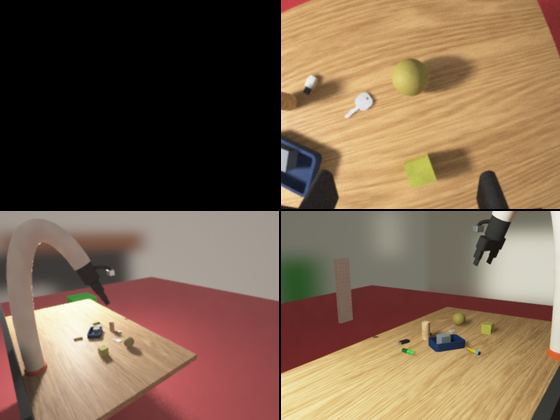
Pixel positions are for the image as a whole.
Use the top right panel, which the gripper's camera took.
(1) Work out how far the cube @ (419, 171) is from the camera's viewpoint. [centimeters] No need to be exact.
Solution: 34cm
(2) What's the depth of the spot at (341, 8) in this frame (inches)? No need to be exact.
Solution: 16in
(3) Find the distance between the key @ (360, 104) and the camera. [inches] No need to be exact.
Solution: 15in
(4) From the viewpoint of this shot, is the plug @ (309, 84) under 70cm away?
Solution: Yes
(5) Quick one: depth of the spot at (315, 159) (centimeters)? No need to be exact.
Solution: 35cm
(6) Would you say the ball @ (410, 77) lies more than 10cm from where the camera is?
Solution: Yes
